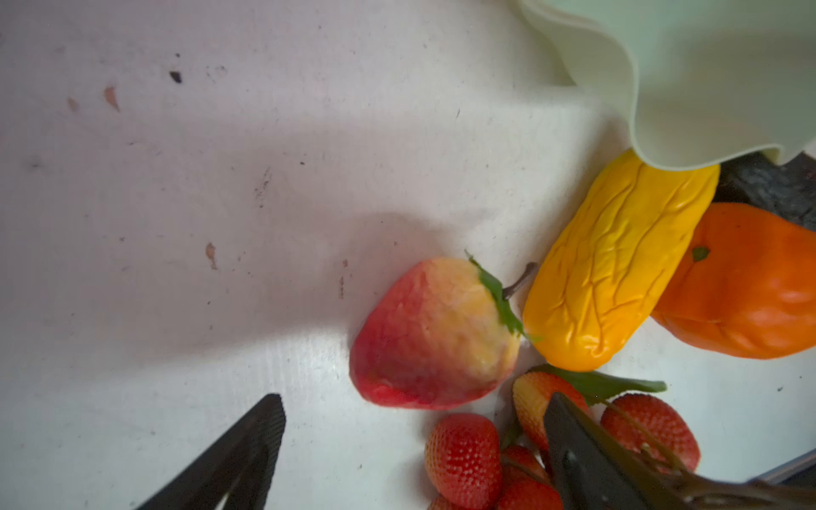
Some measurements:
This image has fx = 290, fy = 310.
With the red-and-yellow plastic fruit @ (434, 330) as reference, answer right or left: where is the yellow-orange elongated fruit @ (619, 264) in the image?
right
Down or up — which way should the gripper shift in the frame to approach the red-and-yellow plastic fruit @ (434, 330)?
up
